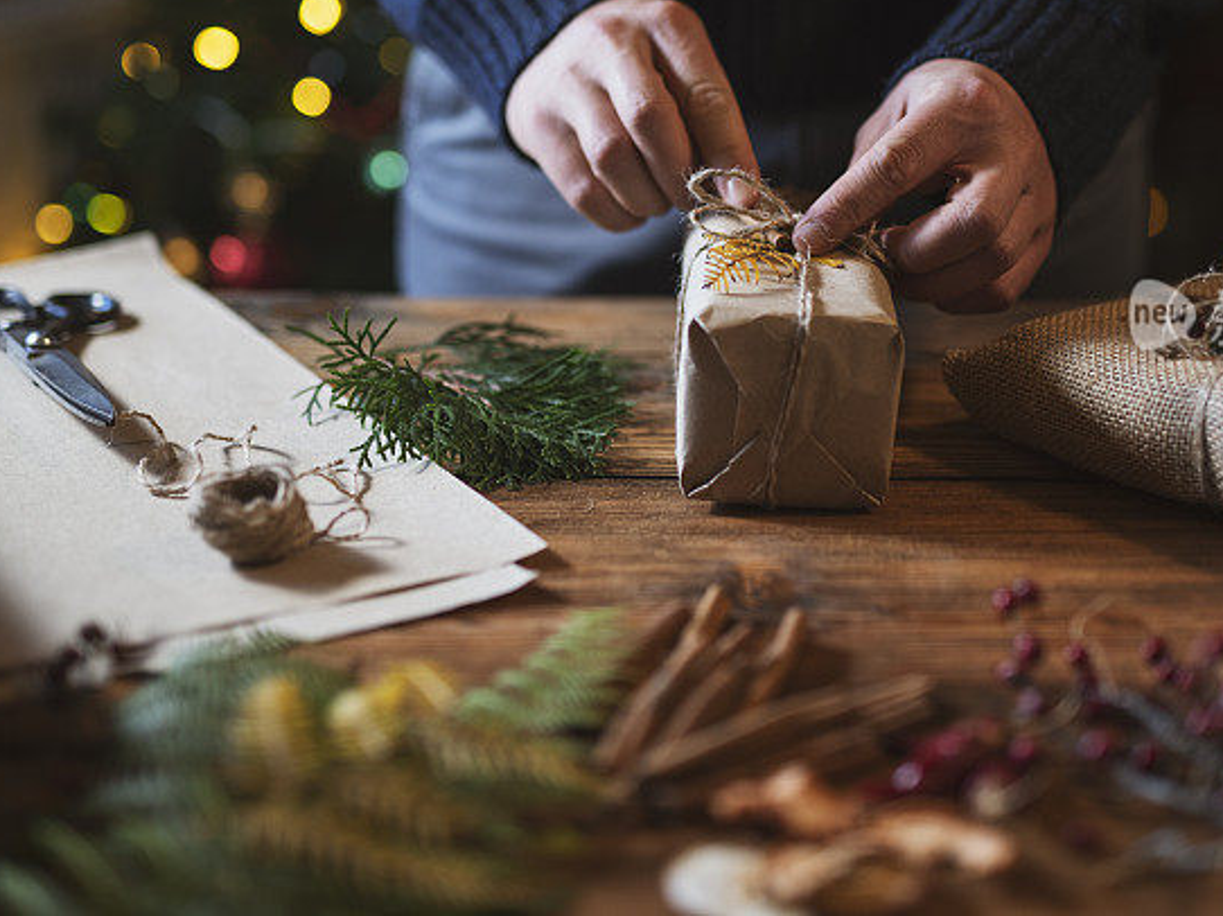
> Estimate how far from the lens the ball of twine @ 247,495 is.
a. 15.0 inches
b. 135.9 inches
c. 31.3 inches
d. 65.2 inches
c
> Compute the norm of the vector from the pine sprig @ 332,788 to the cinnamon stick @ 790,725.
a. 6.2 inches
b. 10.6 inches
a
> What depth does the camera see the pine sprig @ 332,788 at?
a. 7.4 inches
b. 13.7 inches
c. 25.1 inches
d. 4.0 inches
c
> Estimate the camera's range to the scissors @ 46,341.
a. 71.2 inches
b. 19.9 inches
c. 37.7 inches
c
> I'd like the distance from the camera to the brown paper wrapped gift @ 784,373.
a. 32.5 inches
b. 90.7 inches
c. 54.3 inches
a
> Tell me if the cinnamon stick @ 790,725 is farther away than the spot at pixel 820,25.
a. No
b. Yes
a
> How far is the spot at pixel 470,578 from where the picture was taken?
a. 14.9 inches
b. 30.8 inches
b
> Tell me the distance between the brown paper wrapped gift @ 784,373 and the ball of twine @ 247,495.
a. 6.2 inches
b. 8.8 inches
b
